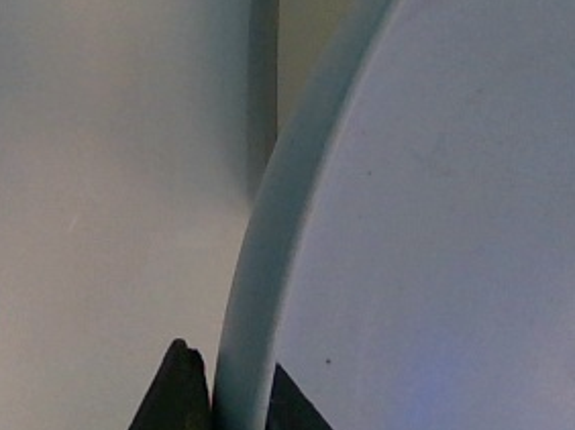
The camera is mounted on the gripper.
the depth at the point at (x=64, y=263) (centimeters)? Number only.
37.1
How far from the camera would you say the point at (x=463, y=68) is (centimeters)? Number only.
13.4
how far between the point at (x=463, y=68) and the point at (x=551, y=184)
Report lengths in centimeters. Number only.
3.2
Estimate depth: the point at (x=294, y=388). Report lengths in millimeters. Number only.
89
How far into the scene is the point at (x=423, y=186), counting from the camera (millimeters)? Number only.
132
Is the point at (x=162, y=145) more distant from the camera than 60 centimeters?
No.
